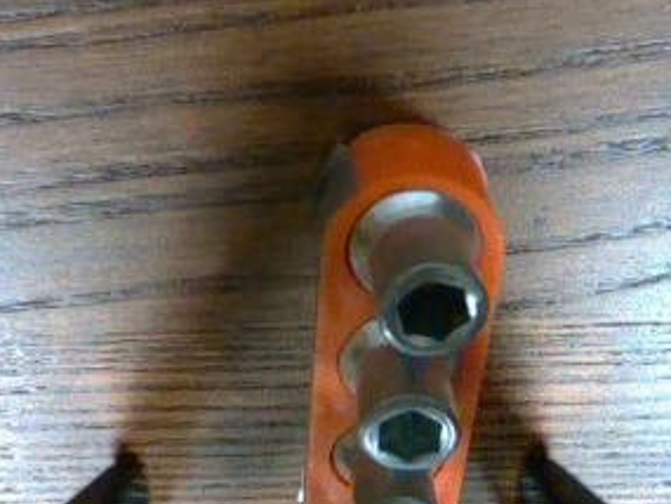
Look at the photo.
What is the distance between the socket rail located at column 406, row 370 and the spot at pixel column 337, row 17, measured point to point?
a: 1.7 centimeters b: 3.1 centimeters c: 5.9 centimeters
b
camera to the socket rail located at column 406, row 370 distance pls
a: 30.7 centimeters b: 6.5 centimeters c: 14.1 centimeters
b
Distance between the spot at pixel column 319, row 158 and the spot at pixel column 262, row 62 please
Give it in centimeters.
1.1 centimeters
